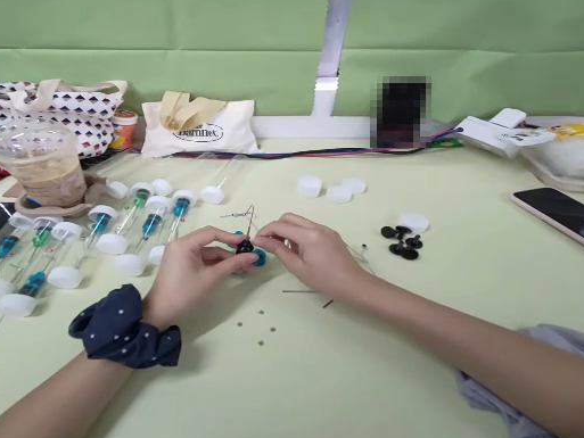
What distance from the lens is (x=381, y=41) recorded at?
528 millimetres

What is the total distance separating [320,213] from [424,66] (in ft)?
1.18

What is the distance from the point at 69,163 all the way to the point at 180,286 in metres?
0.26

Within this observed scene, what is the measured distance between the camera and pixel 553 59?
1.915ft

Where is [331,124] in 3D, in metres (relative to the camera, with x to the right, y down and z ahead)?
(0.075, -0.231, 0.665)

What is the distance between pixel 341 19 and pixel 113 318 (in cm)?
62.7

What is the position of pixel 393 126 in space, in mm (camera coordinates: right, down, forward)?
(276, -334, 1000)

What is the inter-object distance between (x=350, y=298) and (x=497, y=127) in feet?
1.61

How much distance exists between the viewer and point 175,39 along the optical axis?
1.558 feet

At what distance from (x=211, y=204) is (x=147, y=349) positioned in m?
0.27

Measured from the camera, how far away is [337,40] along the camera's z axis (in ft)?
1.86

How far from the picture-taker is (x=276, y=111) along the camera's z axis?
0.61m

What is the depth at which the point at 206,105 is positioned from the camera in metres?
0.56

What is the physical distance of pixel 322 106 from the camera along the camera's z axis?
63.3cm

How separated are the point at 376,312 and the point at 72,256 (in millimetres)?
340

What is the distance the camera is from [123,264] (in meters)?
0.41

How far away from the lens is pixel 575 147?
607 millimetres

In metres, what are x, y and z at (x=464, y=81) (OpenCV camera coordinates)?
(0.281, -0.296, 0.593)
